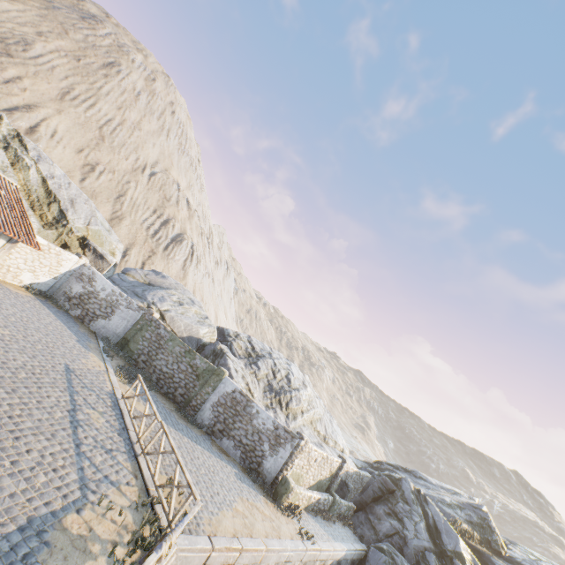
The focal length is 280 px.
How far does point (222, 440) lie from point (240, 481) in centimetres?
271

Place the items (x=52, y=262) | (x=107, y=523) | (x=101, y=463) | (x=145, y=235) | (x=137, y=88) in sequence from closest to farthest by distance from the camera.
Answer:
(x=107, y=523)
(x=101, y=463)
(x=52, y=262)
(x=145, y=235)
(x=137, y=88)

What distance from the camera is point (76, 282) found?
18594 mm

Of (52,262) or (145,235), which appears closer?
(52,262)

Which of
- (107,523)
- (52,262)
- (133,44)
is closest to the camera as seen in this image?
(107,523)

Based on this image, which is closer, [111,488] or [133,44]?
[111,488]

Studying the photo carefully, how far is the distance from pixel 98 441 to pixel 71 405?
1.79 metres

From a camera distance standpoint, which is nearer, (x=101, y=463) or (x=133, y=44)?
(x=101, y=463)

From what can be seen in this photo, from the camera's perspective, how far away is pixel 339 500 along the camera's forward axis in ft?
59.9

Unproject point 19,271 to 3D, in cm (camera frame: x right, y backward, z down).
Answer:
(-1480, -1591, -62)

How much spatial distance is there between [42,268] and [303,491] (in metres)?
19.9

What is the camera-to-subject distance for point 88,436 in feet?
29.6

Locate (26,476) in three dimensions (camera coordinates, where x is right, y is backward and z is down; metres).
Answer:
(-5.82, -6.41, 4.40)

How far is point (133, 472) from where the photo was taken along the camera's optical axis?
898cm

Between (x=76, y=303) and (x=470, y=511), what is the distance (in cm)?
3322

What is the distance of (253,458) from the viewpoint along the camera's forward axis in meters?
15.5

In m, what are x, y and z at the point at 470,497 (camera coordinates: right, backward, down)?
(16.74, -25.20, 19.18)

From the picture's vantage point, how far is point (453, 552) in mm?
16922

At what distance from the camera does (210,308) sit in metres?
55.6

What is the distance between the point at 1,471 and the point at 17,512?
1.07 metres

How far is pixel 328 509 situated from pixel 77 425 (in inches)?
637

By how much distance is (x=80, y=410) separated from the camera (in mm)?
9969

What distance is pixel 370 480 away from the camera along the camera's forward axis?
74.9 ft
